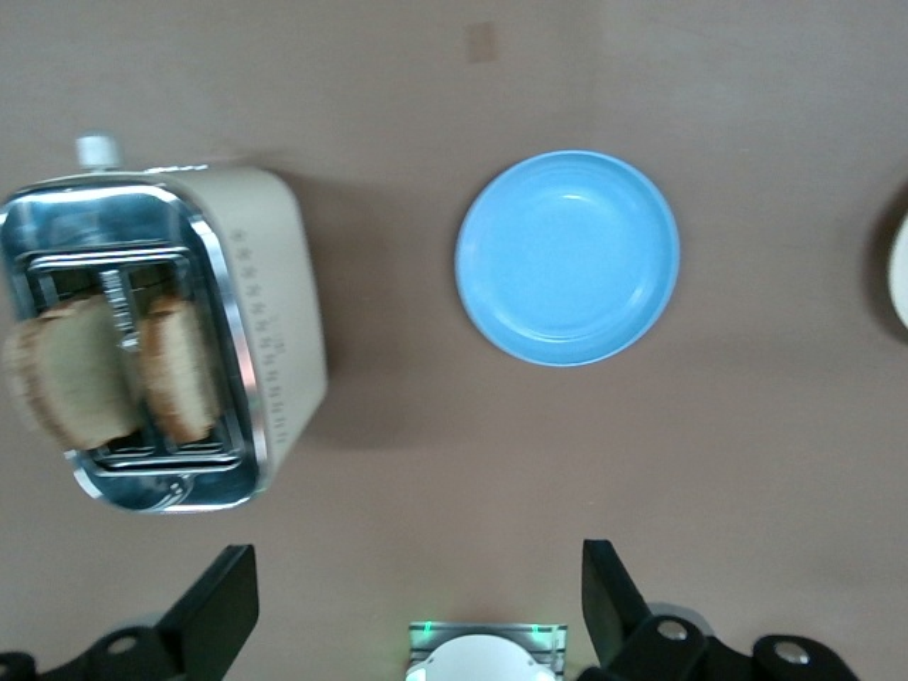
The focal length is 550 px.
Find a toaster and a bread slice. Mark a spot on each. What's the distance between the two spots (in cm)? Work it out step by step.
Toaster: at (213, 234), depth ≈ 34.7 cm
Bread slice: at (64, 372), depth ≈ 35.1 cm
Gap in the image plane ≈ 13.2 cm
Depth gap = 35.1 - 34.7 = 0.4 cm
Distance = sqrt(gap in the image plane^2 + depth gap^2) = sqrt(13.2^2 + 0.4^2) = 13.2 cm
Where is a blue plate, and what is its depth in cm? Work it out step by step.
Pixel: (569, 251)
Edge pixels: (456, 258), (678, 258)
Size in the image = 678 - 456 = 222 px
Real size ≈ 20.2 cm
Depth = focal length * real size / size in the image = 550 * 20.2 / 222 = 50.0 cm
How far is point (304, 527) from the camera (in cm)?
63.6
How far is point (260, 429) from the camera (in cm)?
39.7
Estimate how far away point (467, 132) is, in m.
0.48
